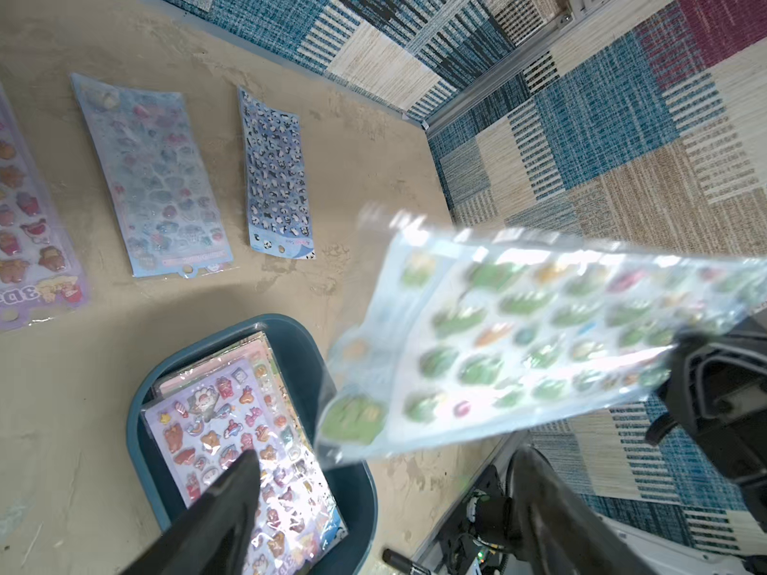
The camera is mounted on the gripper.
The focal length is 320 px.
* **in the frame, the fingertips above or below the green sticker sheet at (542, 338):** below
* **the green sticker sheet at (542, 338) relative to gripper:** 64 mm to the right / 7 mm up / 47 mm forward
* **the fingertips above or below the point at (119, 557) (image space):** above
